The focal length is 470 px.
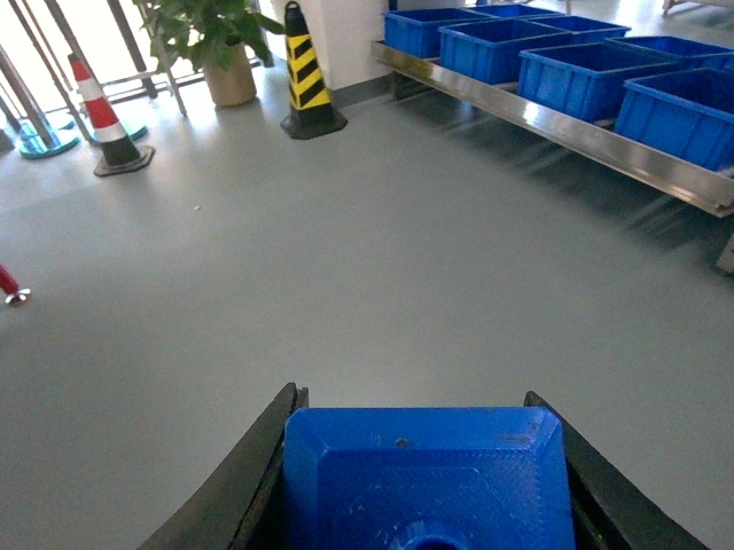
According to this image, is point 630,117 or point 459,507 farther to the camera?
point 630,117

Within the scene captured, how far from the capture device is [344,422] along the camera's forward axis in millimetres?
73

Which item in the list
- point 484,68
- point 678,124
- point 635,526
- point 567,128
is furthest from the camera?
point 484,68

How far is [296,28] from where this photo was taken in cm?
225.9

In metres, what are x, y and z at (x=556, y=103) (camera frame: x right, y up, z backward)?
(0.652, 0.661, -1.659)

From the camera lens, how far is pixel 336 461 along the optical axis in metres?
0.067

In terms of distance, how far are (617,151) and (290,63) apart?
5.434 feet

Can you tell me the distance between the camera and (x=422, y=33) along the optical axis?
6.975ft

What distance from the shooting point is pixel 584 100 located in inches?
61.26

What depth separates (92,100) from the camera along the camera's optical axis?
2.234 m

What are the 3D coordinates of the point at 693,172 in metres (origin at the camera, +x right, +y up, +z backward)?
(0.901, 0.325, -1.303)

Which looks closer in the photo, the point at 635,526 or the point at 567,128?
the point at 635,526

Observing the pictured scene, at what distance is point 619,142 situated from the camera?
4.789 ft

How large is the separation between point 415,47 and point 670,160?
52.83 inches

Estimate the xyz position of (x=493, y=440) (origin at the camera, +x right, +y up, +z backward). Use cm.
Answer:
(1.7, -2.3, -6.7)

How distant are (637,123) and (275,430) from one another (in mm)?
1674

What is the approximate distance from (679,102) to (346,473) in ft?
5.268

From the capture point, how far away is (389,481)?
0.067 metres

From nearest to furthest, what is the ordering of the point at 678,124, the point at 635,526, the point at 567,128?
1. the point at 635,526
2. the point at 678,124
3. the point at 567,128

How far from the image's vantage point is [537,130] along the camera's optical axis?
5.674 ft

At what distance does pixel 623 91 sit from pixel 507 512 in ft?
6.063

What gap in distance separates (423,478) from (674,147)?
5.307 ft

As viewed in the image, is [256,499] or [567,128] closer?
[256,499]
